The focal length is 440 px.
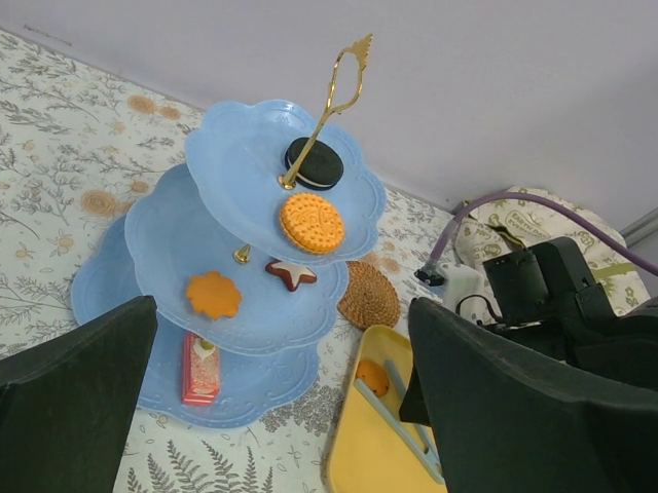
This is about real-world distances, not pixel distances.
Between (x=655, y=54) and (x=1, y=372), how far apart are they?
2.687 feet

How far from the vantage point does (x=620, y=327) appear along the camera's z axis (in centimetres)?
31.9

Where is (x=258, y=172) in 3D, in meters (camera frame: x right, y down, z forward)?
(-0.052, -0.055, 0.322)

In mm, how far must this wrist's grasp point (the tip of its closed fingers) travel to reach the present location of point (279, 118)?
238

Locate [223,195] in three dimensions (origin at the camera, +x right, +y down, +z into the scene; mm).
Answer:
(-71, -34, 289)

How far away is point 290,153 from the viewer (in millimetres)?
330

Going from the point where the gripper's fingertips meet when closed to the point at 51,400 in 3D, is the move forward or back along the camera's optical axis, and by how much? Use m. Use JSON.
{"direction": "back", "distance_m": 0.069}

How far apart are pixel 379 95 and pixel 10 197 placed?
51.0 cm

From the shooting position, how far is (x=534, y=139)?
0.75 meters

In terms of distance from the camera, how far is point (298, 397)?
454 mm

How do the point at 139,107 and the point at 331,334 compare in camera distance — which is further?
the point at 139,107

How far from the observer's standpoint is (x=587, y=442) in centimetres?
6.5

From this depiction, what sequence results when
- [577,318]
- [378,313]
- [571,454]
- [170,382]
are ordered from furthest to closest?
[378,313] → [170,382] → [577,318] → [571,454]

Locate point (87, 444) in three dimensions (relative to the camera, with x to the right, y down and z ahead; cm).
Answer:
(-5.5, 4.5, 9.5)

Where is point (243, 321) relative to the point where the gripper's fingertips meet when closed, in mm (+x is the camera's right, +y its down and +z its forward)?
(-54, 40, 201)

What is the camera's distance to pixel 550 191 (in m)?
0.84

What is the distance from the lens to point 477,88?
678 millimetres

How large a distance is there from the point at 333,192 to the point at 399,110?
411 millimetres

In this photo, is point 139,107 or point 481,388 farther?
point 139,107

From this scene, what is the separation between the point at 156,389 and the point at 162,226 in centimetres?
14.4

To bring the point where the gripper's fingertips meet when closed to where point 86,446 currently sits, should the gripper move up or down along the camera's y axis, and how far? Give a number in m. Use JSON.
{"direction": "down", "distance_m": 0.025}

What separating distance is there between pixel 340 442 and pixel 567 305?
0.25 m

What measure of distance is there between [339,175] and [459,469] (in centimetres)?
25.9

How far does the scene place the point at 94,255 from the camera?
1.426ft

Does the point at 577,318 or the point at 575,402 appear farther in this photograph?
the point at 577,318

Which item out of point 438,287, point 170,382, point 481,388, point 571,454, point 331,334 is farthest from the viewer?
point 331,334

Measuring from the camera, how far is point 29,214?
0.42 metres
